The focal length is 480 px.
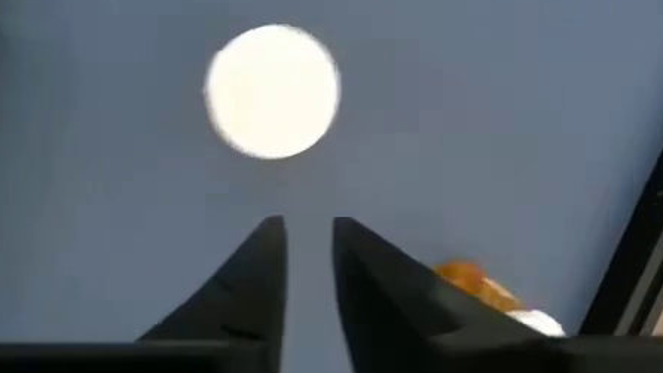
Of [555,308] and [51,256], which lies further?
[555,308]

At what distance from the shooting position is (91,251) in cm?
22.7

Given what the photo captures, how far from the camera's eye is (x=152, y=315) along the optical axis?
9.43 inches

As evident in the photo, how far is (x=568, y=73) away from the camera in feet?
0.793

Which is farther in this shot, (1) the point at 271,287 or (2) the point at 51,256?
(2) the point at 51,256

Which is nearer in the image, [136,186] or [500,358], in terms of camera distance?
[500,358]

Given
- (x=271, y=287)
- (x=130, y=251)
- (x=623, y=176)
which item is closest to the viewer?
(x=271, y=287)

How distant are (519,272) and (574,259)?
29 mm

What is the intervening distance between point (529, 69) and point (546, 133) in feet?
0.107

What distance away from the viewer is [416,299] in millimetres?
72

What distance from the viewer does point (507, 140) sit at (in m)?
0.245

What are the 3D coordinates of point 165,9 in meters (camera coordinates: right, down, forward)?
(-0.075, -0.080, 0.205)

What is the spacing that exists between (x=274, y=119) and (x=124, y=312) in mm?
145

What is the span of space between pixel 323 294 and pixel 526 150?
0.124 metres

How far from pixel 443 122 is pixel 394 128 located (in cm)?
2.4

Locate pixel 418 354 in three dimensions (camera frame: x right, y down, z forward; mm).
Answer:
(11, 22, 66)

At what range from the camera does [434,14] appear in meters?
0.225

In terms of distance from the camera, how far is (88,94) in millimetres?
209

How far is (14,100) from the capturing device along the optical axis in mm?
204

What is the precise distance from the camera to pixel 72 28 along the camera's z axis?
0.201 m

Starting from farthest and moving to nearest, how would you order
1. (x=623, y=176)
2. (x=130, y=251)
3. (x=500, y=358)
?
(x=623, y=176) → (x=130, y=251) → (x=500, y=358)

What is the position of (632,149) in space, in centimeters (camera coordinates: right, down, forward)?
(14.9, -1.9, 25.7)

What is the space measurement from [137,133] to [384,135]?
0.117 metres
